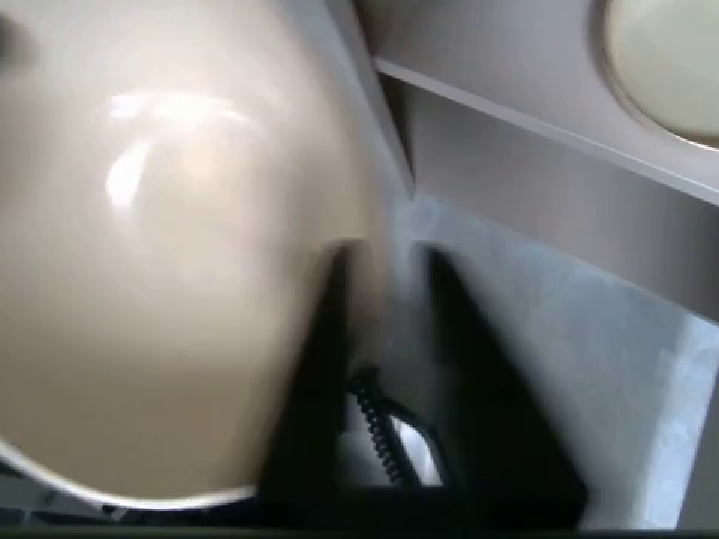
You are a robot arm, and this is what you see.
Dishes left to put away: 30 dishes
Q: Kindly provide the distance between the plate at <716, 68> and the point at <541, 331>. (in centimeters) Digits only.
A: 48.2
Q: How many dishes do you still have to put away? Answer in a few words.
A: 30 dishes
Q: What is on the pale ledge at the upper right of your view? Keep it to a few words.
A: A round cream-coloured item
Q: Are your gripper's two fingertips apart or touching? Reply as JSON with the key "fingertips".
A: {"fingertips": "apart"}
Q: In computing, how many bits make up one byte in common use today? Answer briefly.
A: Eight bits
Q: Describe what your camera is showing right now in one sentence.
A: Two blurry dark gripper fingers reach in front of a large, shiny cream-coloured round dish, with a grey surface and a pale ledge holding another round cream item to the right.
